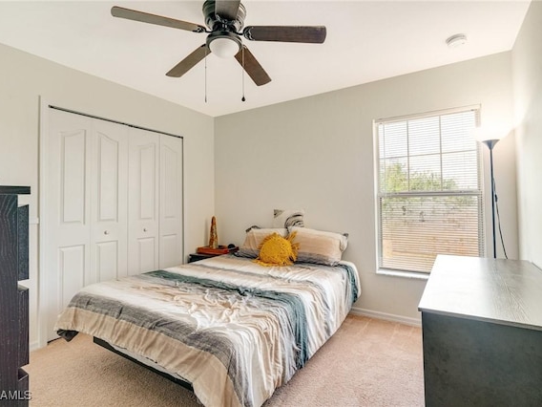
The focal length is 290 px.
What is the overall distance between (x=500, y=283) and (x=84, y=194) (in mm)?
3498

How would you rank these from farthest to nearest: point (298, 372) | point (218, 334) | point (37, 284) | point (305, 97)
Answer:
point (305, 97) → point (37, 284) → point (298, 372) → point (218, 334)

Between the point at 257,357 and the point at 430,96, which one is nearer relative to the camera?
the point at 257,357

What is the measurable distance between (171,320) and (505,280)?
1.91m

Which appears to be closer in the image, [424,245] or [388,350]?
[388,350]

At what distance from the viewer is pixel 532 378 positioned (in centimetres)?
105

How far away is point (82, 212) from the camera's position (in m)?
2.92

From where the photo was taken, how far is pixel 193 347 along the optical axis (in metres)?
1.51

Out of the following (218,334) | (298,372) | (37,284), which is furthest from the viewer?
(37,284)

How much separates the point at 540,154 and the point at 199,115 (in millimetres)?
3874

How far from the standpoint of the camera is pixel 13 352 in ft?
1.72

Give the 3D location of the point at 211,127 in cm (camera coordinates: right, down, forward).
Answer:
(-95, -120, 452)

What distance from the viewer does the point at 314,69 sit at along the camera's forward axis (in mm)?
2903

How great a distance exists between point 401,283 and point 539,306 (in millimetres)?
1929

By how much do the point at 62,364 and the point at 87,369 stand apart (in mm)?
257

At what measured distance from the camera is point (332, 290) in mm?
2563

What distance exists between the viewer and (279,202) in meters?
3.91

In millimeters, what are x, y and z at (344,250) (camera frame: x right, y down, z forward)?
(874, 559, 3375)

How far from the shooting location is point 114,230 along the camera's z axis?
10.5 feet

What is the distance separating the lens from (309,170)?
3.66m

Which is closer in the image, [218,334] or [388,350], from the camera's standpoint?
[218,334]

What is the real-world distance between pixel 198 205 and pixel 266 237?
1325 mm

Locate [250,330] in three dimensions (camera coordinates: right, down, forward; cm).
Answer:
(-12, 71, 160)
